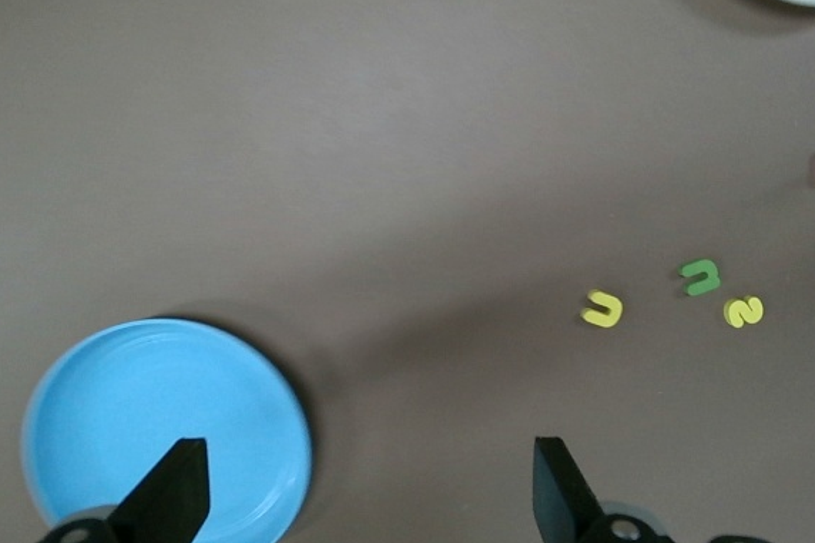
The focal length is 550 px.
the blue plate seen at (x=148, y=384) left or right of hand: left
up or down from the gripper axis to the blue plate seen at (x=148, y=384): down
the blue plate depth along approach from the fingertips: 22.7 cm
